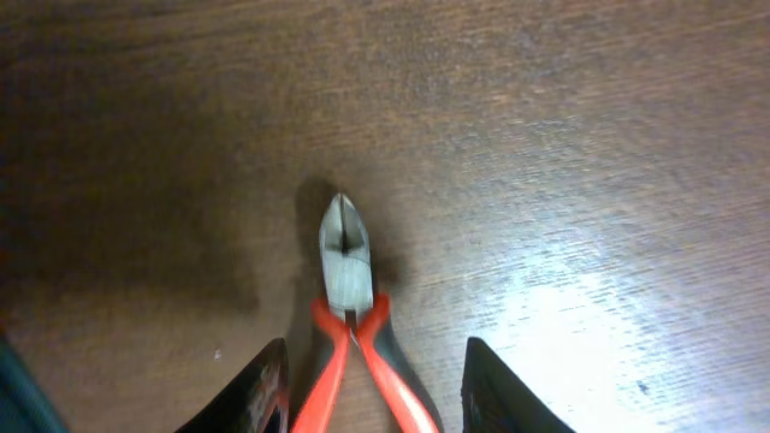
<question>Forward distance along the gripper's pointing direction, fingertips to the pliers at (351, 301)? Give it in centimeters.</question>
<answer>1.2 centimeters</answer>
